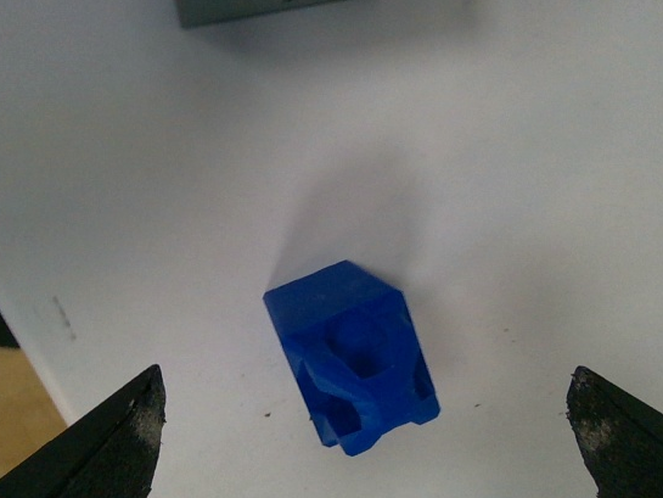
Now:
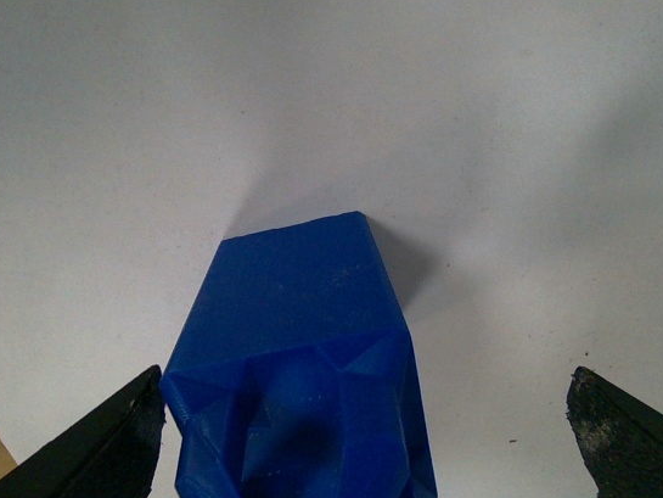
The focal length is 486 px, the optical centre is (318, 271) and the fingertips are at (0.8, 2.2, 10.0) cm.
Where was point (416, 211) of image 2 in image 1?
[381, 254]
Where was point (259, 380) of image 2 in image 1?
[332, 333]
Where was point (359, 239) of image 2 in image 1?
[354, 269]
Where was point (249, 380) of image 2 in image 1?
[329, 333]
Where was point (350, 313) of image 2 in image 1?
[369, 295]
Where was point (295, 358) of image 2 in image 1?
[348, 315]
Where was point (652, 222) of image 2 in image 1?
[524, 240]
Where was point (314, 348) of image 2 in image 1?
[357, 307]
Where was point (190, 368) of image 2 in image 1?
[296, 330]
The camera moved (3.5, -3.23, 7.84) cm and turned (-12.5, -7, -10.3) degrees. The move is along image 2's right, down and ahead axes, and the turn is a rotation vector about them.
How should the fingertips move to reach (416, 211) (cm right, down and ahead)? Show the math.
Same point in image 1: (381, 254)
Lens distortion: small
Corrected for the turn = (381, 254) rotated by (12.5, 7, 10.3) degrees = (457, 162)
Shift in y = 162 - 211 = -49 px
Pixels from centre = 162 - 271 = -109 px
Depth = (focal length × move down - pixels from centre × move ahead) / shift = (486 × (-3.23) - (-109) × 7.84) / (-49) = (-1569.78 - (-854.56)) / (-49) = -715.22 / (-49) = 14.6 cm
Right of the camera = (x - centre x) × depth / focal length = (416 - 318) × 14.6 / 486 = 2.9 cm
Down from the camera = (y - centre y) × depth / focal length = (211 - 271) × 14.6 / 486 = -1.8 cm
From the fingertips = (right, down, depth) - fingertips = (2.9, -1.8, 14.6) - (0.8, 2.2, 10.0) = (2.1, -4.0, 4.6) cm
Would the fingertips close on that exact spot? no
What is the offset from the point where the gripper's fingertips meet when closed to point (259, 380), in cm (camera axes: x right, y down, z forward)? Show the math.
Same point in image 1: (332, 333)
Lens distortion: small
Corrected for the turn = (332, 333) rotated by (12.5, 7, 10.3) degrees = (390, 234)
Shift in y = 234 - 380 = -146 px
Pixels from centre = 234 - 271 = -37 px
Depth = (focal length × move down - pixels from centre × move ahead) / shift = (486 × (-3.23) - (-37) × 7.84) / (-146) = (-1569.78 - (-290.08)) / (-146) = -1279.7 / (-146) = 8.8 cm
Right of the camera = (x - centre x) × depth / focal length = (259 - 318) × 8.8 / 486 = -1.1 cm
Down from the camera = (y - centre y) × depth / focal length = (380 - 271) × 8.8 / 486 = 2.0 cm
From the fingertips = (right, down, depth) - fingertips = (-1.1, 2.0, 8.8) - (0.8, 2.2, 10.0) = (-1.9, -0.2, -1.2) cm
Would the fingertips close on that exact spot? yes
